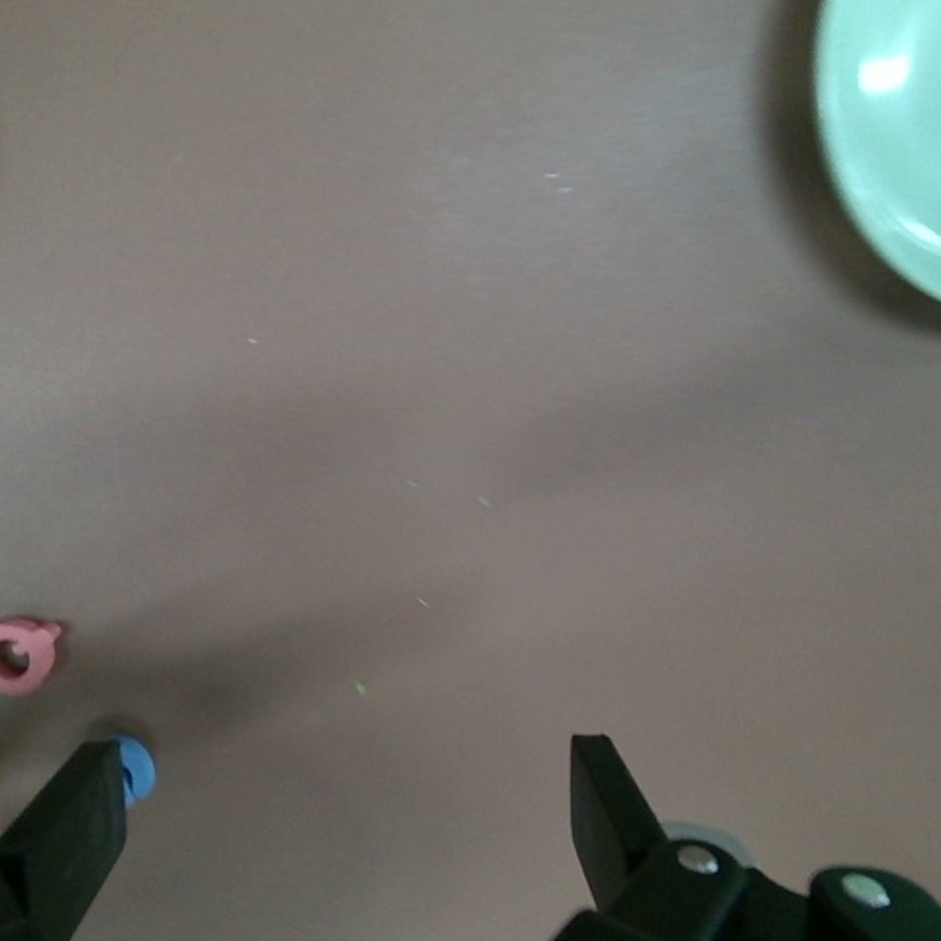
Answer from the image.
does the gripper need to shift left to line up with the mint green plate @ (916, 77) nope
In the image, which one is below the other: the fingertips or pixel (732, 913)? pixel (732, 913)
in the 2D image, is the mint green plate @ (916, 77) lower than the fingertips nope
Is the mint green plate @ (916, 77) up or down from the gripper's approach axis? up
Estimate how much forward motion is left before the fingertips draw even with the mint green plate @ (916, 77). 5.4 inches
